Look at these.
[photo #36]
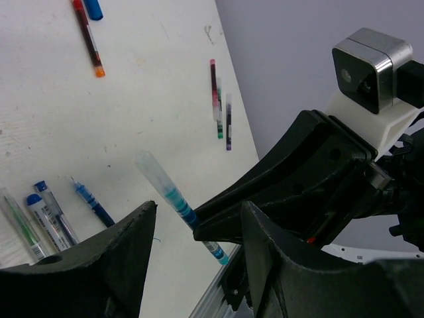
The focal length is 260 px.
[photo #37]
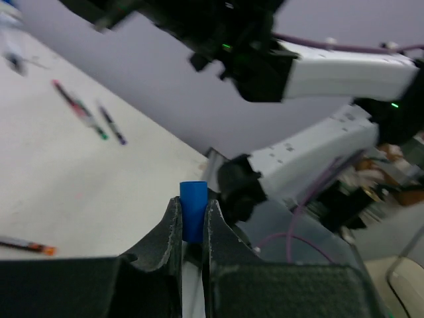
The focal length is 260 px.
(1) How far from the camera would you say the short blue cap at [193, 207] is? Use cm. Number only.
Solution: 12.6
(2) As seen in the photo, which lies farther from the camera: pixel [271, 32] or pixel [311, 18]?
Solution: pixel [311, 18]
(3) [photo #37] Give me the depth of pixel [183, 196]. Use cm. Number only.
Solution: 12.7
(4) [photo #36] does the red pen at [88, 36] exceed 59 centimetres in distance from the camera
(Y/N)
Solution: N
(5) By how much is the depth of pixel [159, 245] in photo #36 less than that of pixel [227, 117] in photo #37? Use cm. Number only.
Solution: 35.7
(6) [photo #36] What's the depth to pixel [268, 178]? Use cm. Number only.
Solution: 19.0
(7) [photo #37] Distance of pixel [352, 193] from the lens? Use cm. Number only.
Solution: 77.0
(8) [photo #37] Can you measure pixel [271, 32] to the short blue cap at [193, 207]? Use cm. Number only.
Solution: 20.1
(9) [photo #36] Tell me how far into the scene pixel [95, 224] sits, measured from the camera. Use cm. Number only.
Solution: 27.3
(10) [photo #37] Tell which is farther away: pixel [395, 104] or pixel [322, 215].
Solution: pixel [322, 215]
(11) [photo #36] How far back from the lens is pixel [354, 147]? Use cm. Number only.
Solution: 16.0
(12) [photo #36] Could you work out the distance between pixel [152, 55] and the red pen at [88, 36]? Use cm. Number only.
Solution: 11.6
